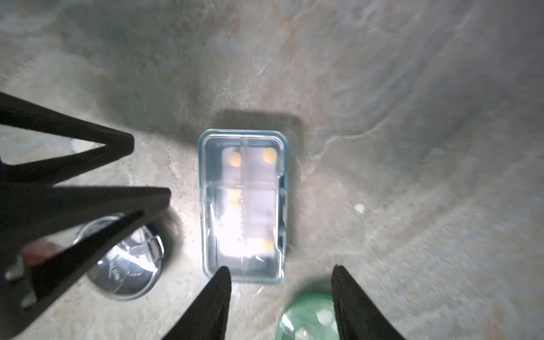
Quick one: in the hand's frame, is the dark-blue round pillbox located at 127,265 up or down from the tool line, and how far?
It's 2.2in down in the gripper's frame.
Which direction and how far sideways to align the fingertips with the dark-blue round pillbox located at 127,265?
Best guess: 5.2in to the left.
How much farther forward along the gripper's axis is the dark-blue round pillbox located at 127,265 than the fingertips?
1.9in.
